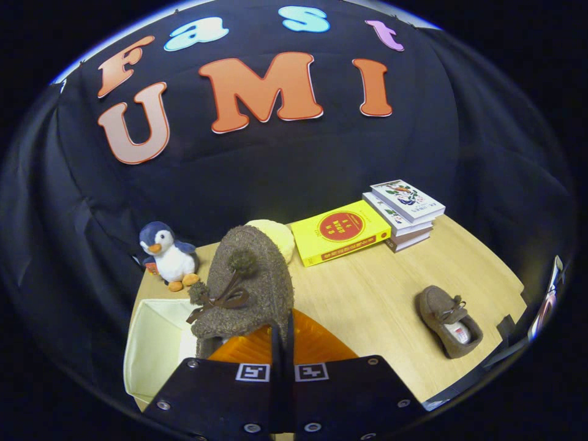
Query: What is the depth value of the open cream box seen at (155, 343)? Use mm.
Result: 240 millimetres from the camera.
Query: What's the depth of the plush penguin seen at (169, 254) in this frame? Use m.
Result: Maybe 0.453 metres.
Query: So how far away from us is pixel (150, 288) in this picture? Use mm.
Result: Depth: 488 millimetres.
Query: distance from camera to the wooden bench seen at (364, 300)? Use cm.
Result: Close to 40.9 centimetres.
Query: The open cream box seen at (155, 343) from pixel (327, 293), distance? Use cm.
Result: 40.4 centimetres or so.
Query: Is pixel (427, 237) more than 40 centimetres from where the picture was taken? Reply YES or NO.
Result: YES
